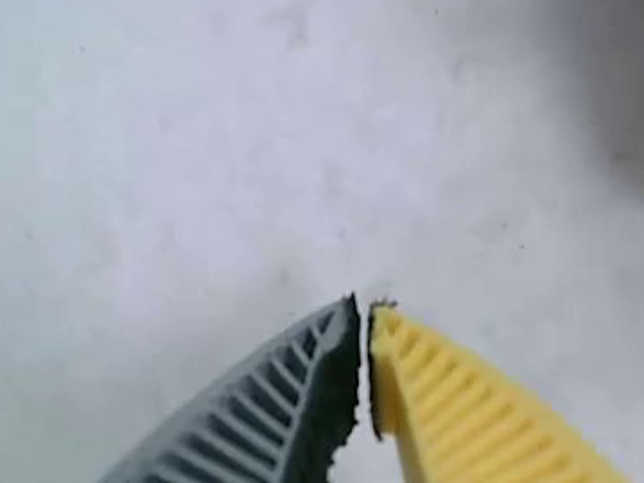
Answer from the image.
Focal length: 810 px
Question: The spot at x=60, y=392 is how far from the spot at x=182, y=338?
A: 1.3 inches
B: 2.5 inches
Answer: A

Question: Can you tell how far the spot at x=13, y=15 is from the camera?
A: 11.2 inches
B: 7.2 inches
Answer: A

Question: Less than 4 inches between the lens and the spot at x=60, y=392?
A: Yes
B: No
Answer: B

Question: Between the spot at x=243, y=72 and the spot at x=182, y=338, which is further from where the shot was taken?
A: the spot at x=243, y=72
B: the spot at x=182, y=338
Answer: A

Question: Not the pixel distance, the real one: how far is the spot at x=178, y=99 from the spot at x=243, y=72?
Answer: 0.8 inches

